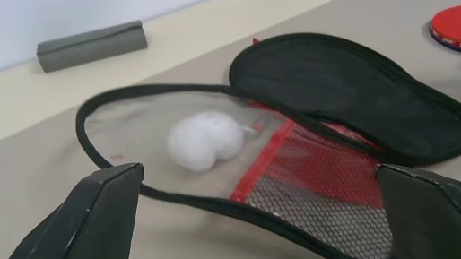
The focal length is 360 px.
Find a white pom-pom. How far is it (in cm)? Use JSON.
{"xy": [204, 138], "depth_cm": 30.6}
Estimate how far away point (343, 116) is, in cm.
34.7
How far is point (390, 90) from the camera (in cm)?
37.5
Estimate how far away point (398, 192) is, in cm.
9.0
